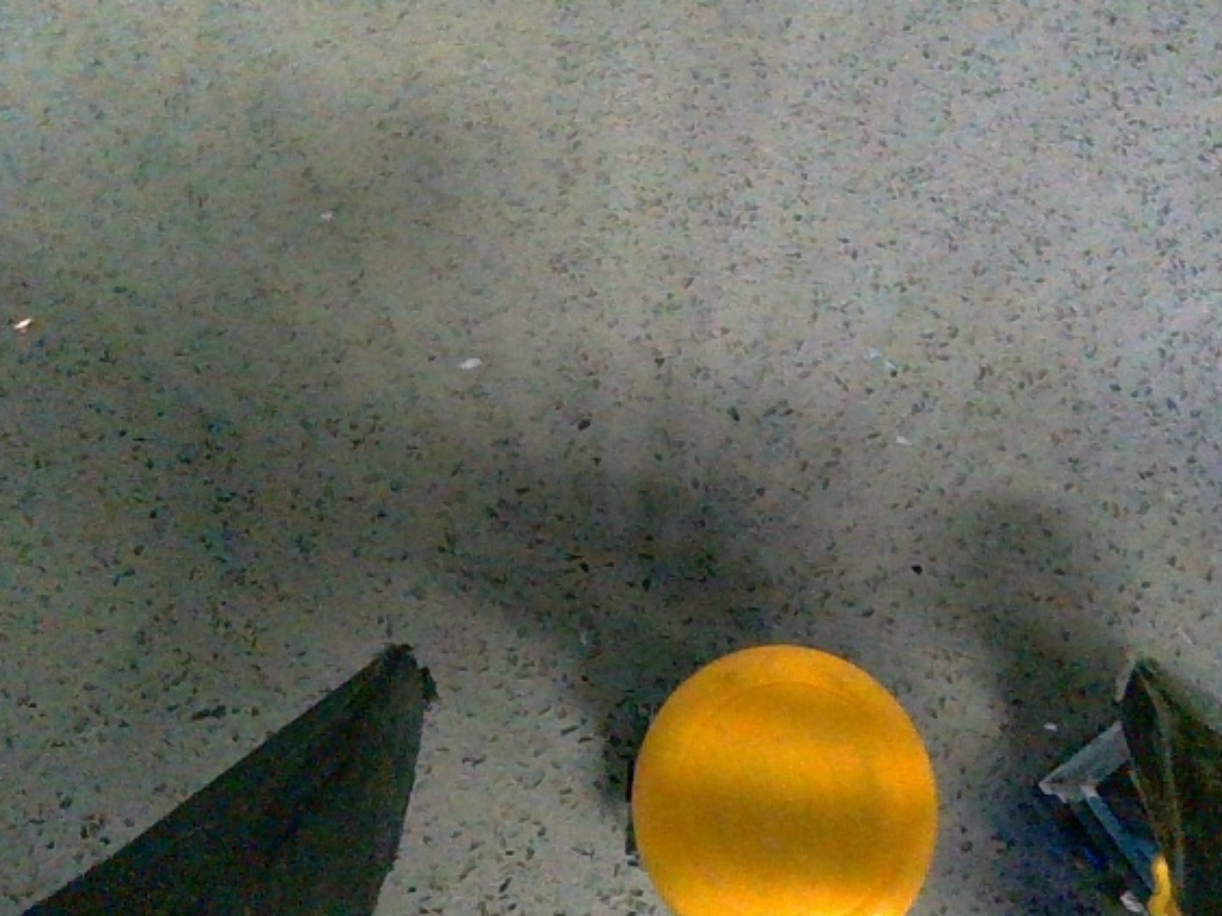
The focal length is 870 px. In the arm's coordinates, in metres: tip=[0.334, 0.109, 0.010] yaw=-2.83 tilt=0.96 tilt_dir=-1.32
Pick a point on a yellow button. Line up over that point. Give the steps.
Yellow button: pixel (782, 810)
Where the gripper would land: (750, 696)
Gap right in the picture ≈ 0.004 m
Gap up in the picture ≈ -0.014 m
Picture right, in the arm's axes = (cos(yaw), sin(yaw)) = (cos(-2.83), sin(-2.83)) = (-0.952, -0.307)
Picture up, in the arm's axes = (-sin(yaw), cos(yaw)) = (0.307, -0.952)
Move = gap right × picture right + gap up × picture up = 0.004 × (-0.952, -0.307) + (-0.014) × (0.307, -0.952) = (-0.008, 0.012) m
Target = tip + move = (0.334, 0.109) + (-0.008, 0.012) = (0.326, 0.121) m
Length of the move = √((-0.008)² + 0.012²) = 0.014 m
Lined up to begin with (within 0.02 m)? 0.014 < 0.02, so yes
